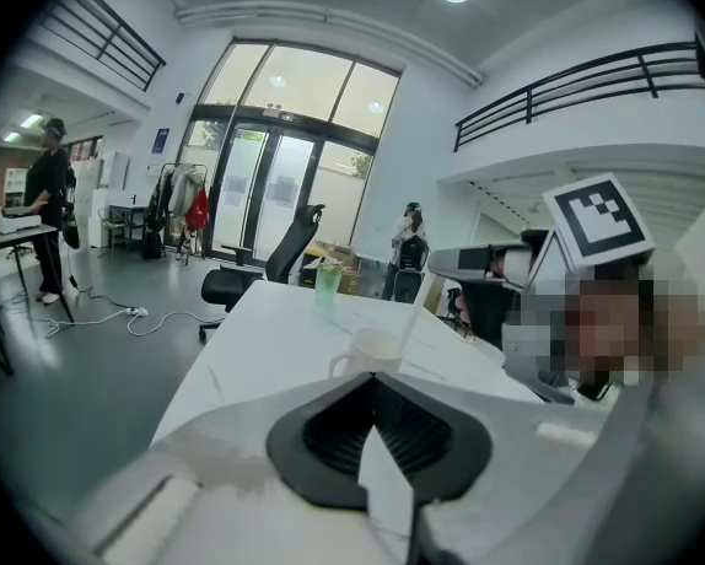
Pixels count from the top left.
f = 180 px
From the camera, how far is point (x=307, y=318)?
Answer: I'd estimate 1.6 ft.
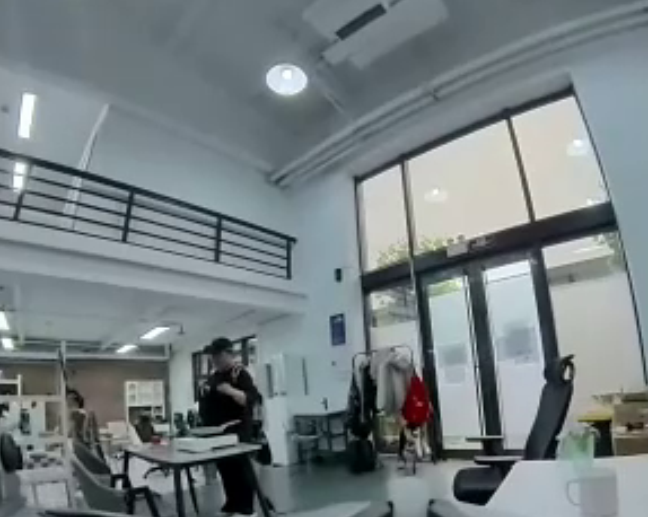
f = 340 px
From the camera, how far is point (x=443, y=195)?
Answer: I'd estimate 14.5 ft.
